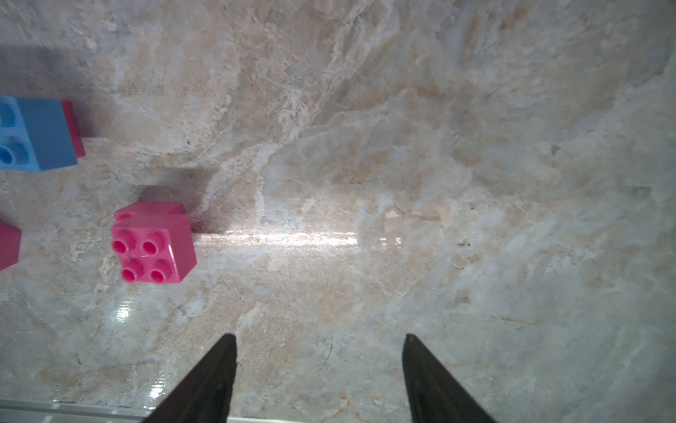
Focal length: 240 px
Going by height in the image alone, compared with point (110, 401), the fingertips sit higher.
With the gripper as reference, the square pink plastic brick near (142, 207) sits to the left.
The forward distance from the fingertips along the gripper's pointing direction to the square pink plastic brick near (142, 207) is 2.7in.
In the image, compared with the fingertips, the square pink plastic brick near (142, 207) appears higher.
